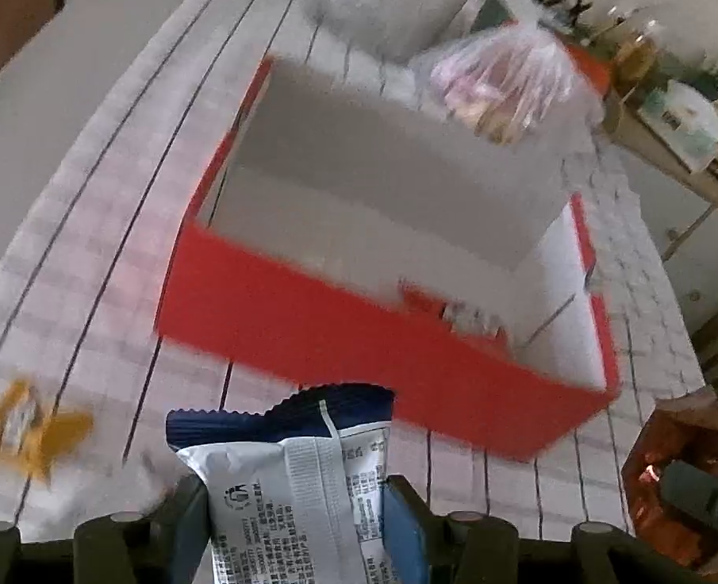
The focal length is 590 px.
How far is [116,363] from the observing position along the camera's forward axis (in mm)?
334

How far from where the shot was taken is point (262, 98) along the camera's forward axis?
1.477ft

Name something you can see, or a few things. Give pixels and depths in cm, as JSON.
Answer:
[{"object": "yellow wrapper", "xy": [25, 430], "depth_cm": 26.3}, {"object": "blue-and-white foil snack packet", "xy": [303, 517], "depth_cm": 12.5}]

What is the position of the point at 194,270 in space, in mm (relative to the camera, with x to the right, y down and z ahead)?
(-85, -12, 303)

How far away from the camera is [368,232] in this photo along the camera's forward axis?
1.646ft

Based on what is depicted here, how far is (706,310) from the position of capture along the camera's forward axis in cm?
118.7

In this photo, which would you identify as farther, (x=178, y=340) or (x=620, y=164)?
(x=620, y=164)

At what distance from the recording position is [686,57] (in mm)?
1066

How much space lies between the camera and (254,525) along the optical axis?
123 mm

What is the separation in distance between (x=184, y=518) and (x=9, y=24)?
2.786ft

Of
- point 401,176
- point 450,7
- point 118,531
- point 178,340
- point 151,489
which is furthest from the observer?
point 450,7

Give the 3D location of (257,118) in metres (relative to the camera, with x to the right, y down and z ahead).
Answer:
(-0.080, -0.142, 0.463)

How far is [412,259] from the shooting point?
0.505m

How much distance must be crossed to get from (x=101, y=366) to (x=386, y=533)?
25.9 cm

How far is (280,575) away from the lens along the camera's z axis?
12.0cm

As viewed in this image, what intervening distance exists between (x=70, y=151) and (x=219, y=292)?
222 mm

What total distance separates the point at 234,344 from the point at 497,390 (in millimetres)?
159

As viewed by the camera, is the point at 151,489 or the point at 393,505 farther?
the point at 151,489
